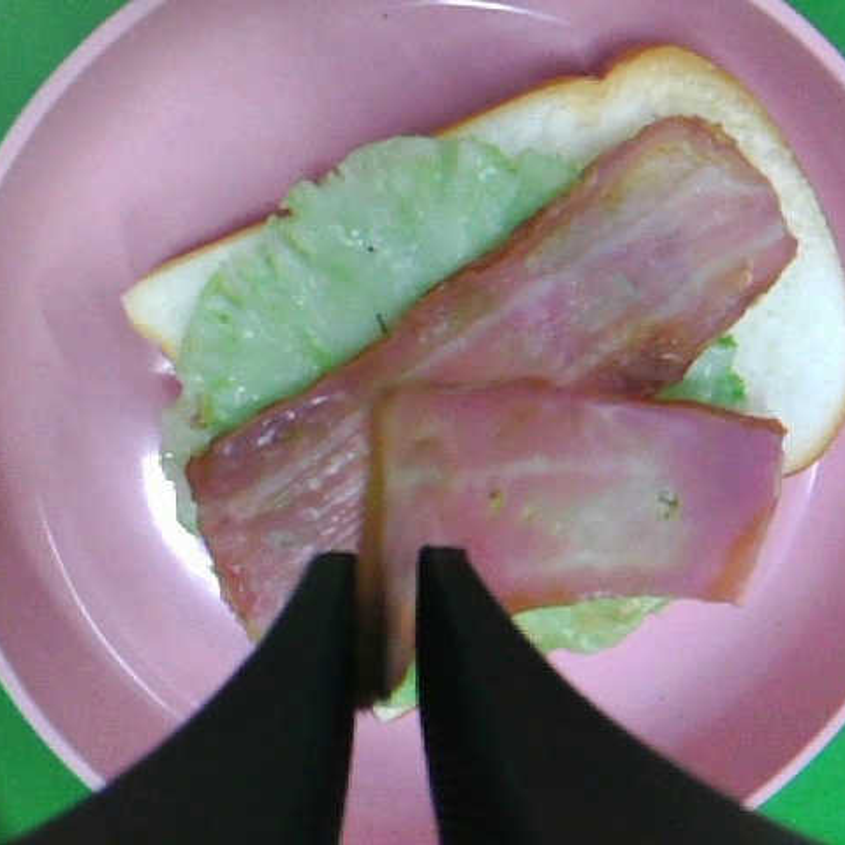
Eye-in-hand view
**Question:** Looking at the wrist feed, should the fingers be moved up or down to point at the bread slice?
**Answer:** For the jaws to point directly at the bread slice, the camera frame direction is up.

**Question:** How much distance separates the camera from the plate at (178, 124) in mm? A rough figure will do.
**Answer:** The range from the camera to the plate is 178 mm.

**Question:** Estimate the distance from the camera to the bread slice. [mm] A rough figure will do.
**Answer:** The bread slice has a depth from the camera of 182 mm.

